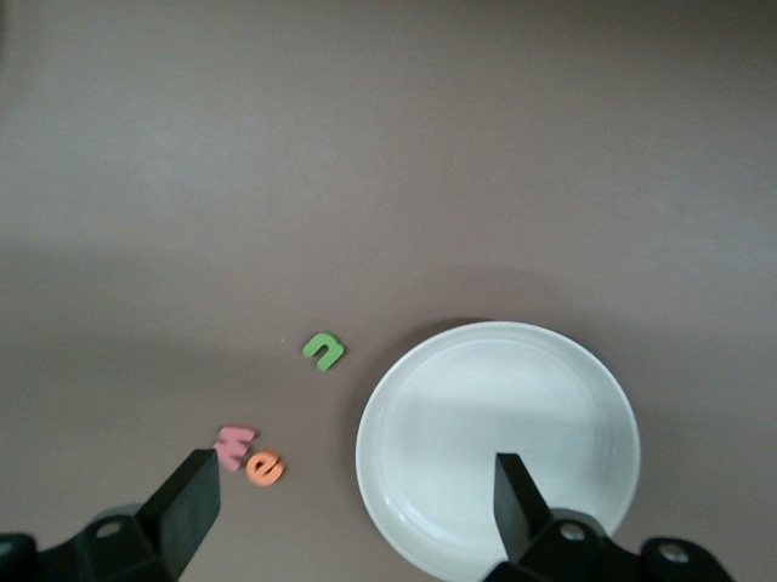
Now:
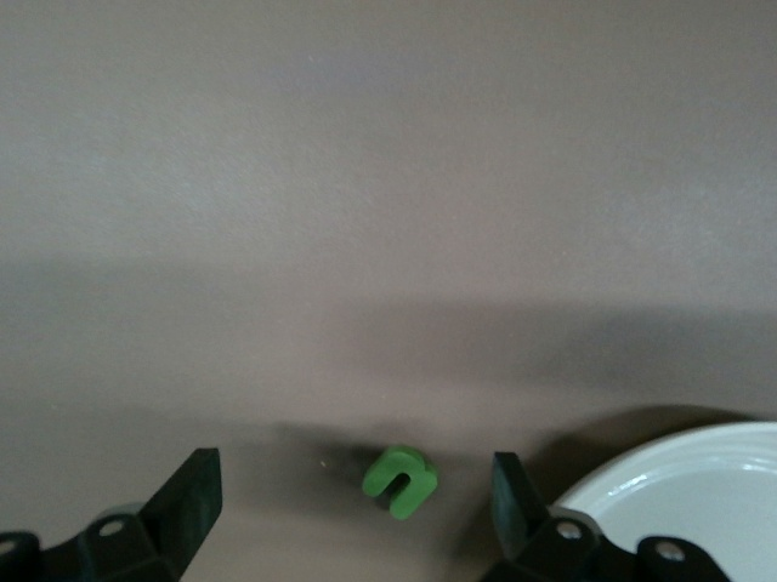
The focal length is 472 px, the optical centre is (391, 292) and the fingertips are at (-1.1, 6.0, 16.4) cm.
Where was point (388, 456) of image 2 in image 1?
[316, 335]
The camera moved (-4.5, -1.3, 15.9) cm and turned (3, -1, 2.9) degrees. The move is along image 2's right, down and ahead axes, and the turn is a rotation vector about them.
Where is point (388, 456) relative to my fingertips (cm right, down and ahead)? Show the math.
Same point in image 1: (316, 335)
Lens distortion: small
With the camera's turn undone = (316, 335) rotated by (-3, 1, -2.9) degrees = (327, 363)
Parallax in y = 363 - 456 = -93 px
Pixels from centre = 363 - 292 = 71 px
Depth = (focal length · move down - pixels from centre · move ahead) / parallax = (472 · (-1.3) - 71 · 15.9) / (-93) = (-613.6 - 1128.9) / (-93) = -1742.5 / (-93) = 18.7 cm
Right of the camera = (x - centre x) · depth / focal length = (388 - 391) · 18.7 / 472 = -0.1 cm
Down from the camera = (y - centre y) · depth / focal length = (456 - 292) · 18.7 / 472 = 6.5 cm
From the fingertips = (right, down, depth) - fingertips = (-0.1, 6.5, 18.7) - (-1.1, 6.0, 16.4) = (1.0, 0.5, 2.3) cm
Between the fingers? no
